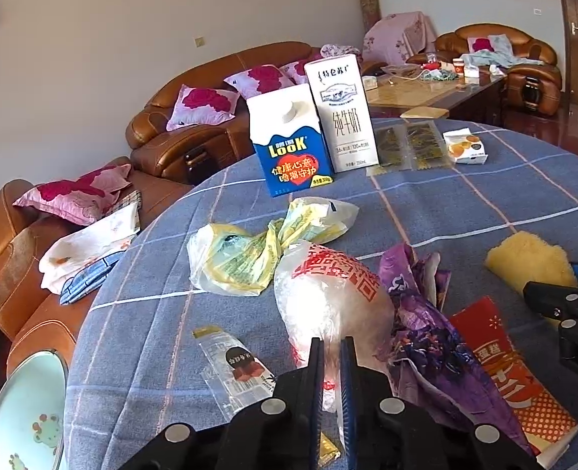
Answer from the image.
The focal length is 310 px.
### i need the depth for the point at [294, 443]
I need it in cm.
6.3cm

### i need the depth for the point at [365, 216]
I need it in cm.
26.3cm

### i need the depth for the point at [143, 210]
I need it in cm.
107.3cm

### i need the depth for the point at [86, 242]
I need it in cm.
89.5cm

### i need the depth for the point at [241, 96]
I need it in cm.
223.6cm

